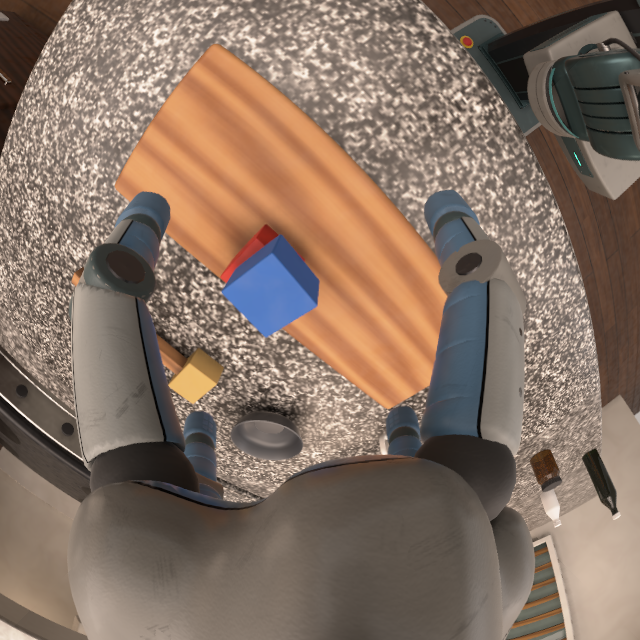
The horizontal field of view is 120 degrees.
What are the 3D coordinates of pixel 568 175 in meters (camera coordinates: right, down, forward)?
(1.214, -0.706, 1.020)

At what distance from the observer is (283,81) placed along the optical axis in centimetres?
27.6

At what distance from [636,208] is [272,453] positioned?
7.372 ft

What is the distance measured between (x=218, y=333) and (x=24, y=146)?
20.02 inches

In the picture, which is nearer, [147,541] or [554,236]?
[147,541]

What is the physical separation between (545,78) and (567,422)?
0.839 metres

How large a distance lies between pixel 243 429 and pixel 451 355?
0.621 m

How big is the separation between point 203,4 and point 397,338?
0.547 metres

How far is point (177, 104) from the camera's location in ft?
0.895

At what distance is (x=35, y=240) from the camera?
1.259 feet

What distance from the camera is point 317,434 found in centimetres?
63.4

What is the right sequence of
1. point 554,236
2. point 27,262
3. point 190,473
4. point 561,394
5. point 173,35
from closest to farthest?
1. point 190,473
2. point 173,35
3. point 554,236
4. point 27,262
5. point 561,394

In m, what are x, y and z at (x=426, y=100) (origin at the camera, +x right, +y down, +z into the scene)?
(0.126, -0.260, 0.280)

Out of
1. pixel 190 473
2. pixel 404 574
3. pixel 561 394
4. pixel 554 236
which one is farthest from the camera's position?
pixel 561 394

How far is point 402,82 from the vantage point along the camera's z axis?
0.888 ft

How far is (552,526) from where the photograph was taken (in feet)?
5.702

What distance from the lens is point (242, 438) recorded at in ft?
1.994

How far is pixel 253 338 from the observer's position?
488mm

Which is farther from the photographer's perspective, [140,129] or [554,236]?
[554,236]

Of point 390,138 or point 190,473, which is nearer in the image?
point 190,473

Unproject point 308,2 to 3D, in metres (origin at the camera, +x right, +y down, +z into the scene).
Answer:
(-0.013, -0.366, 0.214)

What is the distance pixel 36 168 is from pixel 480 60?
1219mm

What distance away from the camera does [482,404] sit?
0.050 metres
